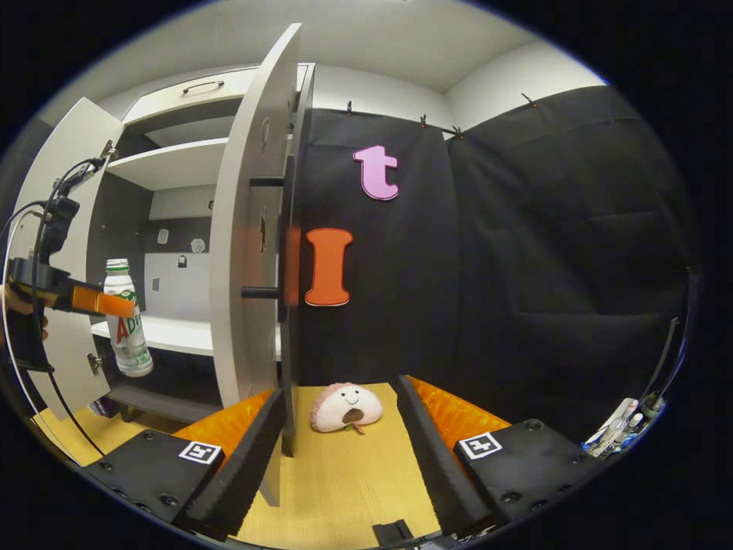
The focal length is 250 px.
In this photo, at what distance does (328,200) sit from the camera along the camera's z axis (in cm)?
86.5

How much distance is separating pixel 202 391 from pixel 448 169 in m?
1.332

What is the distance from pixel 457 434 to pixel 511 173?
3.336 feet

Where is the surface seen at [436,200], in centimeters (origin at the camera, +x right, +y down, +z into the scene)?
(30.8, -36.0, 98.3)

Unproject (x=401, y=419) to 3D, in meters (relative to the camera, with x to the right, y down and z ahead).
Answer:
(0.129, 0.523, 0.654)

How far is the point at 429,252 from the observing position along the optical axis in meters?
0.968

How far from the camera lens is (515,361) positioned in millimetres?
729

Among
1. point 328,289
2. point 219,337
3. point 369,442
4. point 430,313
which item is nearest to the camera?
point 219,337

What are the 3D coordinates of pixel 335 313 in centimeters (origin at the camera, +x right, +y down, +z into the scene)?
(-11.0, 15.7, 87.2)

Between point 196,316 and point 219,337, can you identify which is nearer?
point 219,337

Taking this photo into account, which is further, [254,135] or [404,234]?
[404,234]

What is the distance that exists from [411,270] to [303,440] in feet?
2.524

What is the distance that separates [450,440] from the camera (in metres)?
0.072

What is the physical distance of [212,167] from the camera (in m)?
0.472

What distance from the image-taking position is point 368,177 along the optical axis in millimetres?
911

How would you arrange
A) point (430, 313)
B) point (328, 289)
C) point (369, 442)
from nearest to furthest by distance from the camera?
point (369, 442) → point (328, 289) → point (430, 313)

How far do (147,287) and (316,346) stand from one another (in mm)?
649

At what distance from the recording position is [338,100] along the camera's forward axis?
1060mm

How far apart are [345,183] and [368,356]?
0.771 metres

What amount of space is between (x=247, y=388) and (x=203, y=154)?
54.0 cm

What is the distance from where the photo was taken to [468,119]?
1.337 metres

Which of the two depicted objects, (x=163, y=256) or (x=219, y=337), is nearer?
(x=219, y=337)

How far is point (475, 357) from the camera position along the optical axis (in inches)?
35.13
